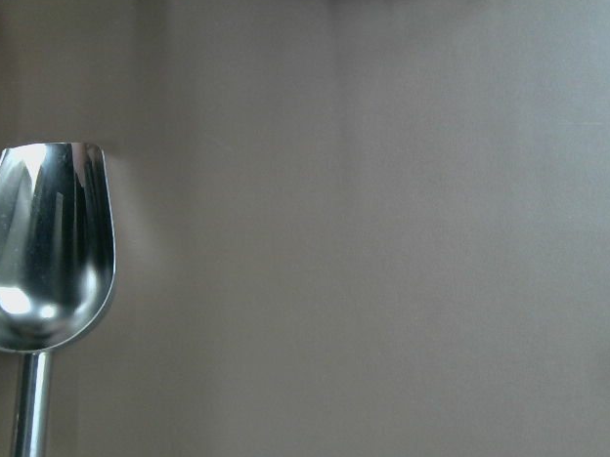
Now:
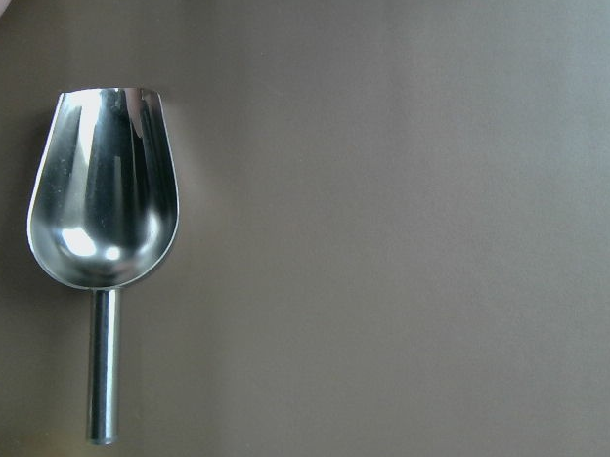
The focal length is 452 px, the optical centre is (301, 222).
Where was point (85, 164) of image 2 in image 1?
[26, 219]
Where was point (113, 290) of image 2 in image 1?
[43, 353]
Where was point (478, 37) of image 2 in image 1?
[428, 94]
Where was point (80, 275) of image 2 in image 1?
[11, 336]
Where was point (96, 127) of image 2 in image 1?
[39, 181]
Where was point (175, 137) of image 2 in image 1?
[121, 191]
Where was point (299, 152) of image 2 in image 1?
[247, 207]
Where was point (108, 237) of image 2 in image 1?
[47, 294]
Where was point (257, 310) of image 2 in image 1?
[201, 370]
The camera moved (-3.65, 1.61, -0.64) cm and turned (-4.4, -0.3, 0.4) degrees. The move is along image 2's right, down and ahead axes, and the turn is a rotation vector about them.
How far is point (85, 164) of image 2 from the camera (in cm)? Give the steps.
Match in image 1: (26, 219)
Lens distortion: small
With the camera's turn undone = (26, 219) rotated by (4.4, 0.3, -0.4) degrees = (28, 186)
Parallax in x = 28 - 85 = -57 px
Pixels from centre = 28 - 301 = -273 px
Depth = (focal length * move right - pixels from centre * move ahead) / parallax = (452 * (-3.65) - (-273) * (-0.64)) / (-57) = (-1649.8 - 174.72) / (-57) = -1824.52 / (-57) = 32.0 cm
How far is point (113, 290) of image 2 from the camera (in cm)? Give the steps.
Match in image 1: (43, 353)
Lens distortion: small
With the camera's turn undone = (43, 353) rotated by (4.4, 0.3, -0.4) degrees = (52, 318)
Parallax in x = 52 - 113 = -61 px
Pixels from centre = 52 - 301 = -249 px
Depth = (focal length * move right - pixels from centre * move ahead) / parallax = (452 * (-3.65) - (-249) * (-0.64)) / (-61) = (-1649.8 - 159.36) / (-61) = -1809.16 / (-61) = 29.7 cm
